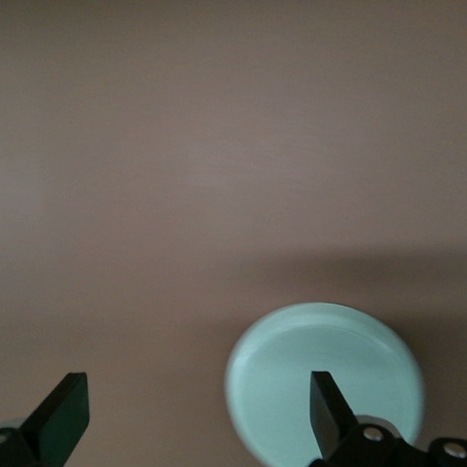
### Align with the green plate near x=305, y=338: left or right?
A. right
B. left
A

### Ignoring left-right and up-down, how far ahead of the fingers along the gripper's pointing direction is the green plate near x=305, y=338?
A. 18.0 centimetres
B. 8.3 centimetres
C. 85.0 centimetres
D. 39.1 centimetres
A

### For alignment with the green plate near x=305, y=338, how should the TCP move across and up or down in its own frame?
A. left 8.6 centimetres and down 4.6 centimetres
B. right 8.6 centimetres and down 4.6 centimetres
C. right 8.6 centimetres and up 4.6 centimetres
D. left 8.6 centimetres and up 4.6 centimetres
B

